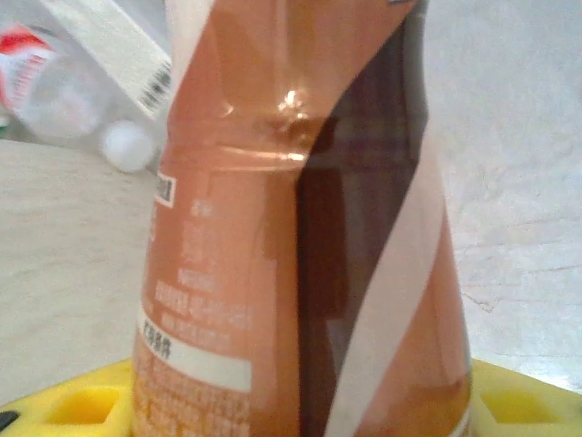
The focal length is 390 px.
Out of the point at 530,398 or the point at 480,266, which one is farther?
the point at 480,266

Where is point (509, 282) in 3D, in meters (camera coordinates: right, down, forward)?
(0.120, 0.035, 0.214)

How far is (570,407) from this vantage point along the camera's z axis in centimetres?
6.2

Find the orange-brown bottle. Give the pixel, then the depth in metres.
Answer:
(308, 279), 0.050 metres

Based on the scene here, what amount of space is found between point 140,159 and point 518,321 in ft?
0.828

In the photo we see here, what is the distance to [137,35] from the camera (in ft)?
0.723

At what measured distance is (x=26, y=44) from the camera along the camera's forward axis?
10.02 inches

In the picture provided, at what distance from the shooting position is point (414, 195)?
0.180 feet

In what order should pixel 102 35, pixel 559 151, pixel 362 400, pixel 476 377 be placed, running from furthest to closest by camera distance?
pixel 102 35 → pixel 559 151 → pixel 476 377 → pixel 362 400

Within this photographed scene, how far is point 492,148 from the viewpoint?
0.211 metres

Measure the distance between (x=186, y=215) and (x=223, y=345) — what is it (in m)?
0.018

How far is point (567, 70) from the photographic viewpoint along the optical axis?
0.194 m

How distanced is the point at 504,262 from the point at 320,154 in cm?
20.1

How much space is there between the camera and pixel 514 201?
0.209m

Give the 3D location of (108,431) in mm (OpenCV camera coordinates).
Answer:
(-27, 31, 57)

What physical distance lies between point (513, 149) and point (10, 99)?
314 millimetres

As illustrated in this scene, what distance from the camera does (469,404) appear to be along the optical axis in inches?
2.37

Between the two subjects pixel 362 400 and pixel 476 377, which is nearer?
pixel 362 400
